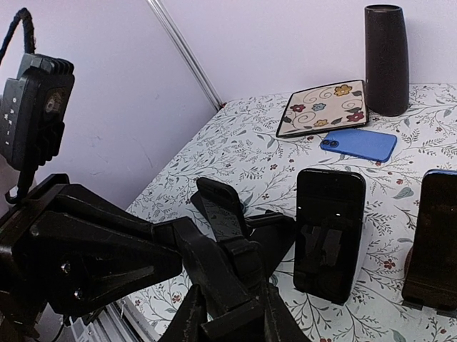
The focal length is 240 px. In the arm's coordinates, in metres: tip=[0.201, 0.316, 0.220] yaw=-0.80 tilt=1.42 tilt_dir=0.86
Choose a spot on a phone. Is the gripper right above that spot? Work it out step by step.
Phone: pixel (362, 144)
Spot straight below the gripper: (232, 293)
Error right in the image: about 0.165 m
Error up in the image: about 0.306 m
Image right, in the arm's axes = (cos(yaw), sin(yaw)) = (cos(-0.80), sin(-0.80)) = (0.697, -0.717)
Image up, in the arm's axes = (-sin(yaw), cos(yaw)) = (0.717, 0.697)
Move = error right * image right + error up * image up = 0.165 * (0.697, -0.717) + 0.306 * (0.717, 0.697) = (0.334, 0.095) m
Target = tip + move = (0.201, 0.316) + (0.334, 0.095) = (0.535, 0.411) m
Length of the move = sqrt(0.334^2 + 0.095^2) = 0.347 m
Lined up (within 0.02 m)? 0.347 >= 0.02, so no
